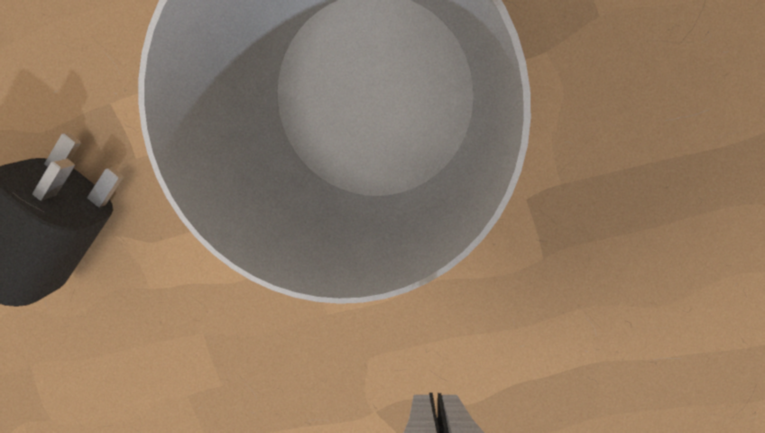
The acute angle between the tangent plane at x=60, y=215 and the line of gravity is 0 deg.
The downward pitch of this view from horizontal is 72 deg.
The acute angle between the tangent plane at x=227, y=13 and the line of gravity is 3 deg.
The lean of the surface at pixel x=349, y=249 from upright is 4 deg.
